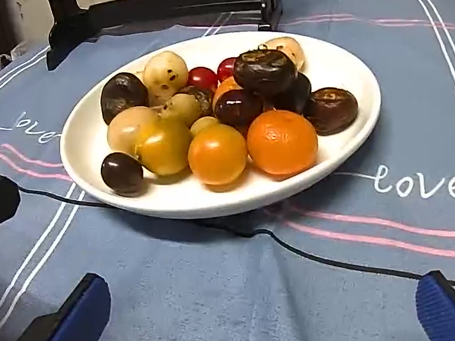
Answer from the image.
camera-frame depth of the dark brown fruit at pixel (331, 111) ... 258 millimetres
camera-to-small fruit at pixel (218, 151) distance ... 220 millimetres
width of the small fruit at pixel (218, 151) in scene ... 38 millimetres
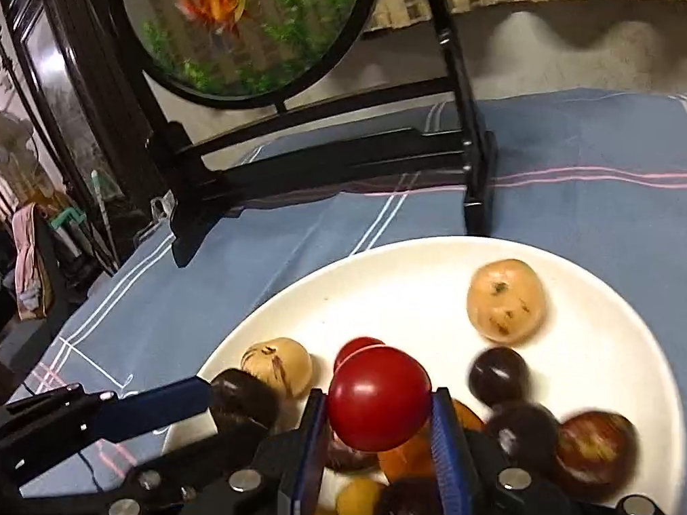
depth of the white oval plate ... 185 millimetres
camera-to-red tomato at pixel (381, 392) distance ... 110 millimetres
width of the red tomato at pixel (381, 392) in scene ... 29 millimetres
